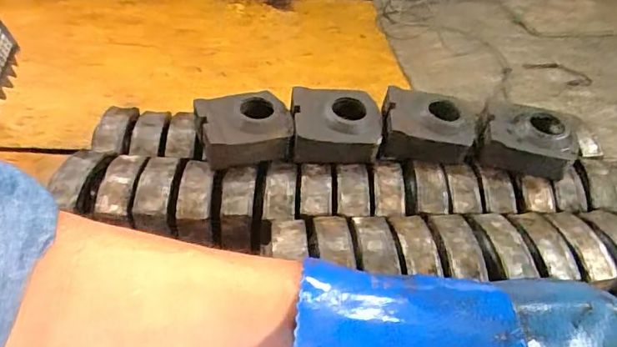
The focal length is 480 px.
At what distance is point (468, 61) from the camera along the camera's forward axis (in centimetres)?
172.4

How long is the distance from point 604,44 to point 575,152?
1268 millimetres

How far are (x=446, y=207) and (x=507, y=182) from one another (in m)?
0.155

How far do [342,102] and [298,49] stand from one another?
79.5 cm

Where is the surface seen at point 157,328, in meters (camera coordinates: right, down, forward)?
(-0.079, 0.080, 0.249)

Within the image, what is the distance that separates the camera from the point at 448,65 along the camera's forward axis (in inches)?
67.70

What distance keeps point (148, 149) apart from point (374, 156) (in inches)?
19.16

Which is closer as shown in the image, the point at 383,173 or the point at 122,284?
the point at 122,284

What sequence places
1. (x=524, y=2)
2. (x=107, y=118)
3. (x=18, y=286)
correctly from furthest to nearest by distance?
(x=524, y=2) → (x=107, y=118) → (x=18, y=286)

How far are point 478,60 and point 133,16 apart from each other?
131.7cm

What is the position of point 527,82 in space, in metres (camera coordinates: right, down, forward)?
(0.755, -0.312, 1.653)

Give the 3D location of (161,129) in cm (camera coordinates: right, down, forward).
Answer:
(-33.1, -9.9, 107.9)

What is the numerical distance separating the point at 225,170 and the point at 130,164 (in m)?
0.203

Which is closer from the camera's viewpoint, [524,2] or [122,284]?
[122,284]

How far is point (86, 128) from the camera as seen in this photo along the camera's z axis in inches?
51.59

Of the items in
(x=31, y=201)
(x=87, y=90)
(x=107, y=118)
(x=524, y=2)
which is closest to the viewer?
(x=31, y=201)

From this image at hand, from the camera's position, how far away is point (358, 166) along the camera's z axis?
1008mm

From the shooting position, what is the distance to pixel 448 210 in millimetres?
952

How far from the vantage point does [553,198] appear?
98.5cm

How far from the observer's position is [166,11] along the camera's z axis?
1.884 meters

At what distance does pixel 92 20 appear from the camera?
1.816 metres

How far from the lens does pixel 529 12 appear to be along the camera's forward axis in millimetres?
2068

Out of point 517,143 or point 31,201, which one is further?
point 517,143
